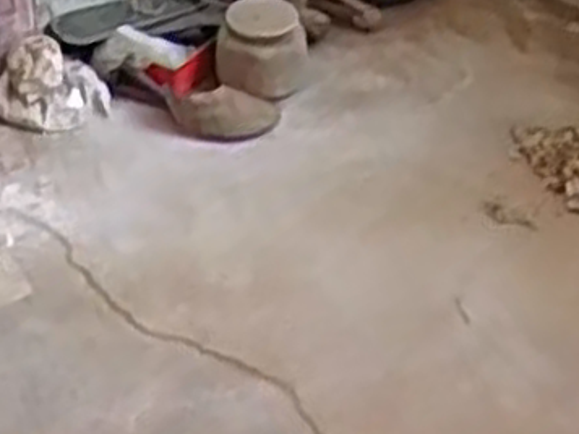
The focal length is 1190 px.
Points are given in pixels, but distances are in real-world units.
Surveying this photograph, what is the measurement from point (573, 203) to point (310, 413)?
0.531 m

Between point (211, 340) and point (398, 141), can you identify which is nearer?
point (211, 340)

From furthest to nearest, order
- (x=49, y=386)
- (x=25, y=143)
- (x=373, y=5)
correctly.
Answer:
(x=373, y=5)
(x=25, y=143)
(x=49, y=386)

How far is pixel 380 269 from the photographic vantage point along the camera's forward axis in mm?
1445

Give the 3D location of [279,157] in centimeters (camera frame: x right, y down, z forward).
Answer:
(-1.4, -8.1, 162.7)

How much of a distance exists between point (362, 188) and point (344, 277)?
0.209 meters

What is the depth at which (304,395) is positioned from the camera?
1280 mm

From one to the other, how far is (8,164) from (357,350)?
1.785 ft

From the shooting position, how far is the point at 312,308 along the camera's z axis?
1.365 meters

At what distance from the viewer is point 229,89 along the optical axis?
5.422 ft

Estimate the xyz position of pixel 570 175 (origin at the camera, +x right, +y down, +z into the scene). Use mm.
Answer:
(372, -56, 1617)

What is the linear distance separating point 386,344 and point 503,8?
0.821 m

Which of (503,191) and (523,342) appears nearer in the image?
(523,342)

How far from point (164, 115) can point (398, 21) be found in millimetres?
447

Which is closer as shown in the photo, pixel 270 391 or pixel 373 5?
pixel 270 391

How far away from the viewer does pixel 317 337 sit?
1.329m

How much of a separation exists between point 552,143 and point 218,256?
526mm

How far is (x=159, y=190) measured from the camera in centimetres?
154.5

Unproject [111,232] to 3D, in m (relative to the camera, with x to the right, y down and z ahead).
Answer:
(-0.220, 0.019, 1.459)

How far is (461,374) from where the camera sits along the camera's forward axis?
1301 mm

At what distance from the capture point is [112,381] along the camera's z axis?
127.3 cm

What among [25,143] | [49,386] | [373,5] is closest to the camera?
[49,386]

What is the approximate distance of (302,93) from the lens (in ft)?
5.678
